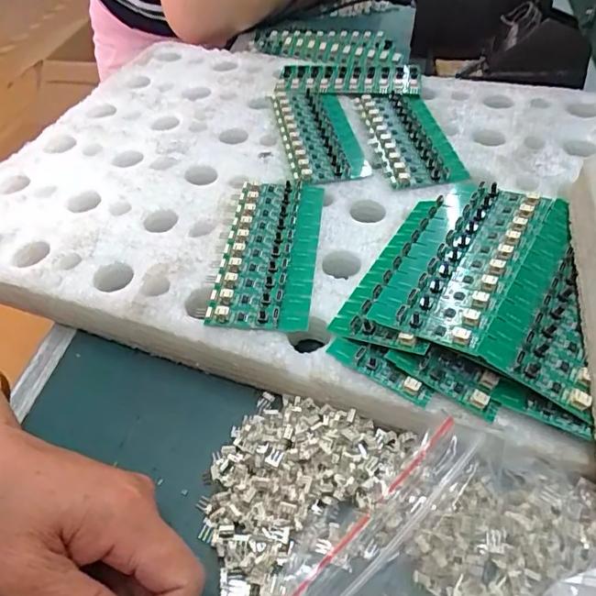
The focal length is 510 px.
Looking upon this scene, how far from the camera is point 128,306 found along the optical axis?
1.063 ft

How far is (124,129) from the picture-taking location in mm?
469

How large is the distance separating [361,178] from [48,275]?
0.785 ft

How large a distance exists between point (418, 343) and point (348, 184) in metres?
0.172

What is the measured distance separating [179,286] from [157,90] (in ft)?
0.923

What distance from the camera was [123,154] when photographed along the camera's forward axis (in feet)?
1.483

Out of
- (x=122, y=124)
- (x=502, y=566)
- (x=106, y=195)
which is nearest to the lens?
(x=502, y=566)

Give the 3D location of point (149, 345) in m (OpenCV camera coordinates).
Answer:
(-0.095, 0.030, 0.329)

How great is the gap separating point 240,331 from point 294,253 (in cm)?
7.2

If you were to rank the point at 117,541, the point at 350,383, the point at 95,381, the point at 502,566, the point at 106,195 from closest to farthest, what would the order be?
the point at 117,541
the point at 502,566
the point at 350,383
the point at 95,381
the point at 106,195

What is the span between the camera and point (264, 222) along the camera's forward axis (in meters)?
0.371

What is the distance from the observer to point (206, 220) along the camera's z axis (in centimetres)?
37.6

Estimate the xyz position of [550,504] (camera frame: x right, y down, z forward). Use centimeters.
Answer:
(12.0, 9.8, 24.5)

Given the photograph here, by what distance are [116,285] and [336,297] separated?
0.146 metres

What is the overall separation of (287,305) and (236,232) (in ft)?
0.251

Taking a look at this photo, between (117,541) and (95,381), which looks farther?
(95,381)

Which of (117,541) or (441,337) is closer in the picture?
(117,541)

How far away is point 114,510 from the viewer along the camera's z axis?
0.208 meters

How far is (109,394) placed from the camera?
327 millimetres

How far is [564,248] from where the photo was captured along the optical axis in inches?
11.88

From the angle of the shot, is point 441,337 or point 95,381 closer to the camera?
point 441,337

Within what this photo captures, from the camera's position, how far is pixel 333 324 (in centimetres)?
30.6

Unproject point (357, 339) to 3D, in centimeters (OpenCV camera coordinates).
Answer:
(3.4, 2.4, 29.3)
